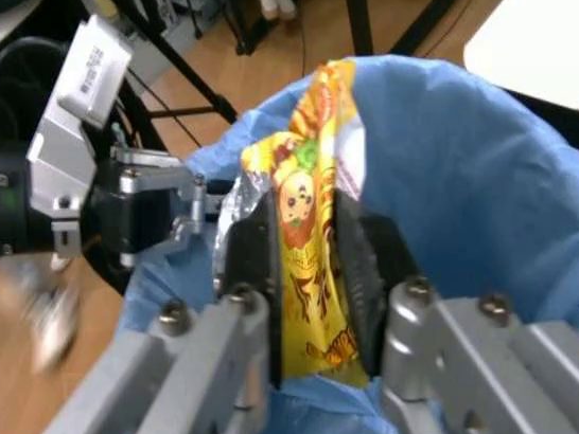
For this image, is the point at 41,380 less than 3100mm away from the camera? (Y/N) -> Y
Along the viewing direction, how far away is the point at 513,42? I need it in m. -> about 0.238m
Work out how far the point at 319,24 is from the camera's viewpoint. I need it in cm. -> about 190.2cm
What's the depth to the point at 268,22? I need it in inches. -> about 79.7in
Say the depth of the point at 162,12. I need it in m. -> about 2.477m
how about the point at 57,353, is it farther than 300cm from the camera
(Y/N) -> N
